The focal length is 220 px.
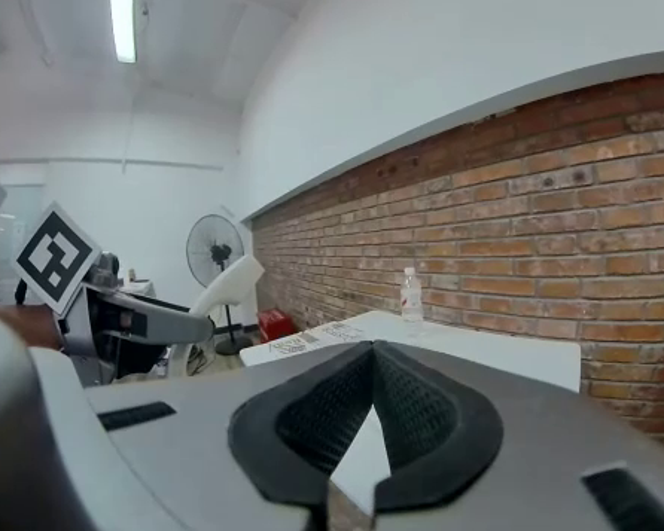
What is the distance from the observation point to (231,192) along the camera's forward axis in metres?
2.92

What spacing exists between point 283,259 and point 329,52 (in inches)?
62.62

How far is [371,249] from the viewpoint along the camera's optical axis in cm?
104.3

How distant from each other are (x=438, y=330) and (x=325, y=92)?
4.101 ft

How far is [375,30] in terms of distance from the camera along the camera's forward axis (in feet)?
2.12

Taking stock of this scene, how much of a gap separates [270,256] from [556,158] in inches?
90.71

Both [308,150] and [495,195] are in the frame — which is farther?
[308,150]

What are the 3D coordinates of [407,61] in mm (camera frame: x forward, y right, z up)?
(563, 237, 708)

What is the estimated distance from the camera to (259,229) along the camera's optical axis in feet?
8.52

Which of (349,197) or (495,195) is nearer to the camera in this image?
(495,195)

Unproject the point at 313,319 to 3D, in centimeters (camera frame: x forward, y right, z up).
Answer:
(164.2, -13.7, -38.6)

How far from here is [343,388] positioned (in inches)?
3.70

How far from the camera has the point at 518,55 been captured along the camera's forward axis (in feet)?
0.94

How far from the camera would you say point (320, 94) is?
1.04m

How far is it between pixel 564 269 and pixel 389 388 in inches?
25.83

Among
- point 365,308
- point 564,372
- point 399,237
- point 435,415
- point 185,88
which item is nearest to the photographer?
point 435,415

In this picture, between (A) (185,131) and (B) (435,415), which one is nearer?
(B) (435,415)

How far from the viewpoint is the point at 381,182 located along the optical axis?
3.070ft

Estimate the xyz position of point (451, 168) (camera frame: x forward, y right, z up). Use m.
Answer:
(0.649, 0.404, 0.327)

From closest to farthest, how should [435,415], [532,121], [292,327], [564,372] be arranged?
1. [435,415]
2. [564,372]
3. [532,121]
4. [292,327]

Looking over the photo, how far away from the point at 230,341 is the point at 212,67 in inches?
128.84

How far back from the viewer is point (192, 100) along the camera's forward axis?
2.53 meters

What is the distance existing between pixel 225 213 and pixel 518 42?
127.44 inches
